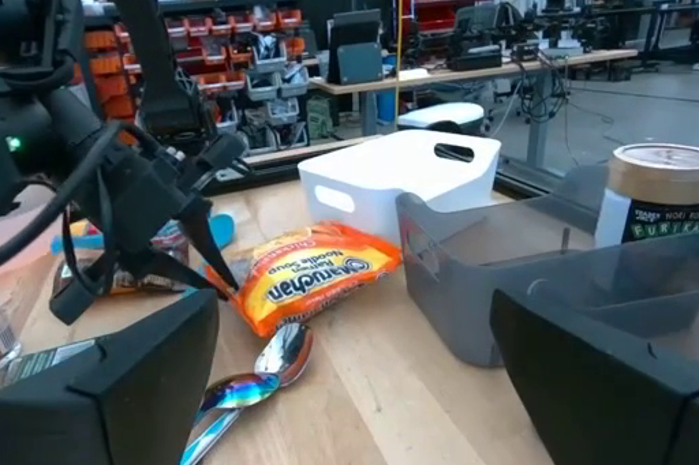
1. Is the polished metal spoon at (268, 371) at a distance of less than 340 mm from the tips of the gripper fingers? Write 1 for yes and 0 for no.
1
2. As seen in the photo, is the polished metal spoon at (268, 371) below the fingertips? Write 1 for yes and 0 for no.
1
